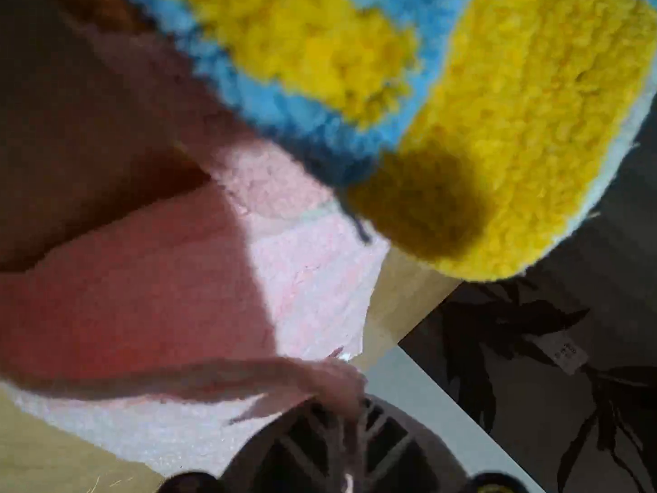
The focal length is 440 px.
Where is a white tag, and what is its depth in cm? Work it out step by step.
Location: (561, 347)
Endpoints: (547, 335), (580, 367)
Span in the image = sqrt((580 - 547)^2 + (367 - 335)^2) = 46 px
Real span ≈ 12.0 cm
Depth = focal length * real span / span in the image = 440 * 12.0 / 46 = 114.8 cm
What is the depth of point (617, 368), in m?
1.110
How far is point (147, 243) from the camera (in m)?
0.117
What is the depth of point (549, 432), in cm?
118.2
